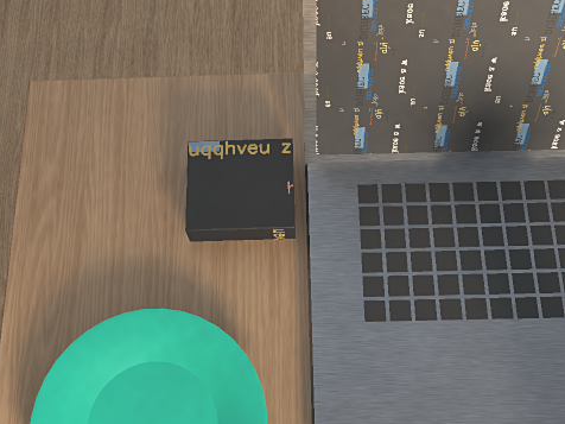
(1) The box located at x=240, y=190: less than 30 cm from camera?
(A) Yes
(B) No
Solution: B
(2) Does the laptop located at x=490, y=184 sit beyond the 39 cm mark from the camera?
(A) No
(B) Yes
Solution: B
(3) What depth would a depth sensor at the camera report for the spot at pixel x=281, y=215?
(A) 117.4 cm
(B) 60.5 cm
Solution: B
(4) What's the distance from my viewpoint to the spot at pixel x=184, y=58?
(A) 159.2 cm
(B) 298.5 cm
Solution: A
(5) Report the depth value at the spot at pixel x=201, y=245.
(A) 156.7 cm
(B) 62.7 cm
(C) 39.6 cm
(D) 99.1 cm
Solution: B
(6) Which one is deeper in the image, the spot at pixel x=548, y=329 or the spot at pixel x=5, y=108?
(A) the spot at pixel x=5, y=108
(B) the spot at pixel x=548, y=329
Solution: A
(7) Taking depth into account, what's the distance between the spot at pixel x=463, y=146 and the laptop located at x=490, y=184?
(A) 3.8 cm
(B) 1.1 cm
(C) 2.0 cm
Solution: A
